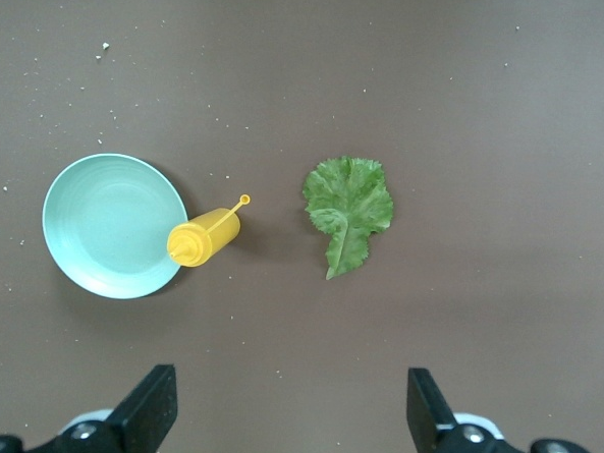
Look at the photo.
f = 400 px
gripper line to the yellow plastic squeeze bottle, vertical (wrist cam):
up by 2.5 cm
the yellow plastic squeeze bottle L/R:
left
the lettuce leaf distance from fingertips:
38.3 cm
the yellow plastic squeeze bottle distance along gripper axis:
23.9 cm
